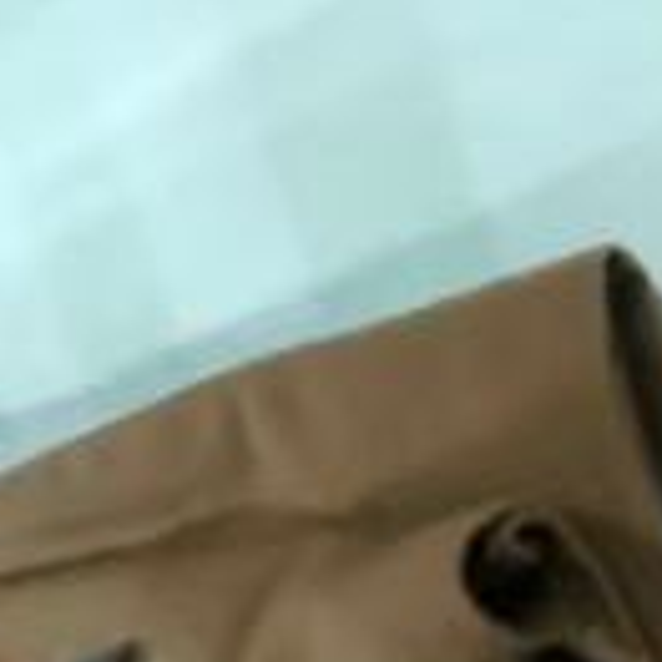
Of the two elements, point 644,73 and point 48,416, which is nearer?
point 644,73

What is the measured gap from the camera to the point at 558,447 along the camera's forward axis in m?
0.17

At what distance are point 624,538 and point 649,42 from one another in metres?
0.07

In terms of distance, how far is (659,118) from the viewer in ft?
0.55

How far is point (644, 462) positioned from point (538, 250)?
38 millimetres

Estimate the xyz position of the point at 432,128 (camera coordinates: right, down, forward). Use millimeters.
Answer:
(16, -33, 193)

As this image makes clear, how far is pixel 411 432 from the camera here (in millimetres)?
190

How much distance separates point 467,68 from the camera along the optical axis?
0.607 feet

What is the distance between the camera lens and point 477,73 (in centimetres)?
18.4

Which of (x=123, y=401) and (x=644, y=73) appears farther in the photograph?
(x=123, y=401)

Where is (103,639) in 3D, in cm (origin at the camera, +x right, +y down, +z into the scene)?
(-5.0, 6.7, 24.7)

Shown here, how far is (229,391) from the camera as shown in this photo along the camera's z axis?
0.22 m

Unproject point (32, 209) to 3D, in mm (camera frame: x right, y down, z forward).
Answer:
(-70, -28, 276)

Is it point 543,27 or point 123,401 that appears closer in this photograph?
point 543,27

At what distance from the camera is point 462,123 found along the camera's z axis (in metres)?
0.19

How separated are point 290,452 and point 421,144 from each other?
0.191 ft

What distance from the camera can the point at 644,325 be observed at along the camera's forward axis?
6.79 inches

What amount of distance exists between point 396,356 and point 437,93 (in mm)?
43

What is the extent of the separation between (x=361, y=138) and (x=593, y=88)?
45 millimetres

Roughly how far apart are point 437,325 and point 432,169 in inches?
1.04

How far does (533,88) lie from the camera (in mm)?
178
